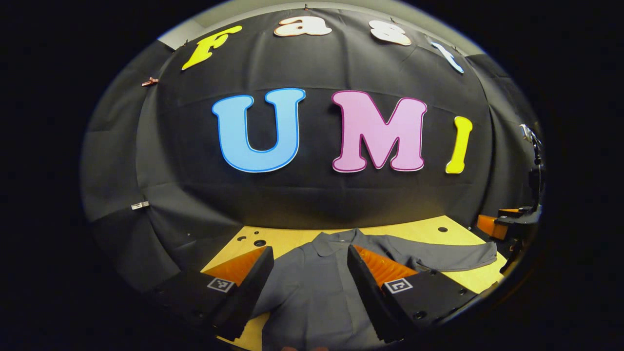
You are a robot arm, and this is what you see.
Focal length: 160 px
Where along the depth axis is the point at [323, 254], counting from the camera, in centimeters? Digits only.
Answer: 49.5
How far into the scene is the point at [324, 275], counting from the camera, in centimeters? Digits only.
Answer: 39.2
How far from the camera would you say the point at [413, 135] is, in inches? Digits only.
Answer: 16.9
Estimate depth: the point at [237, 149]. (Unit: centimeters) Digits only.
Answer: 48.2
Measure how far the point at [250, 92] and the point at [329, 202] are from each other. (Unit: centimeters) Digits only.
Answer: 52.0
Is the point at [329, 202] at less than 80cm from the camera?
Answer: yes
